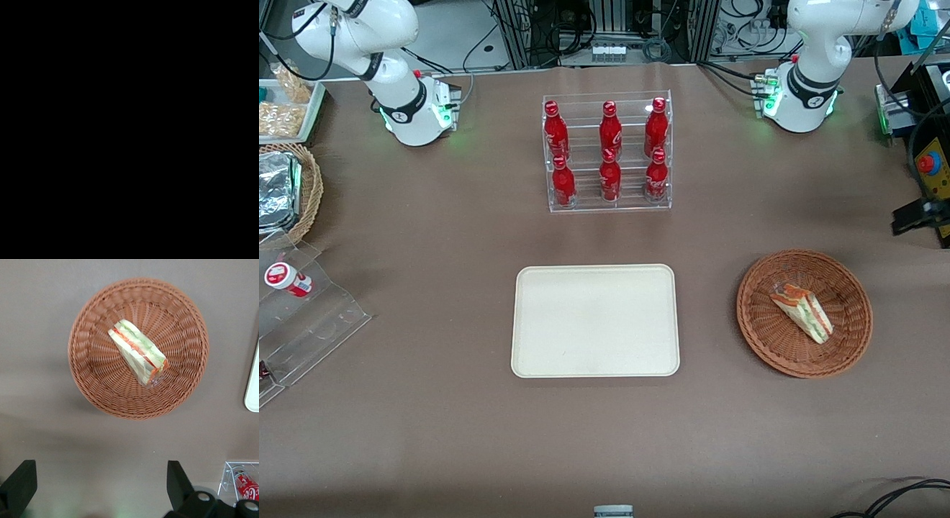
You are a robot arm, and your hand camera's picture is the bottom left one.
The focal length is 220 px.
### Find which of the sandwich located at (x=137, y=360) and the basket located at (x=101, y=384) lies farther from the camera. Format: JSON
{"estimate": "basket"}

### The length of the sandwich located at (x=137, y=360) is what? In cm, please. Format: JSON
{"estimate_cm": 15.9}

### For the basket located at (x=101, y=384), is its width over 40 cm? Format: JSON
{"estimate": false}

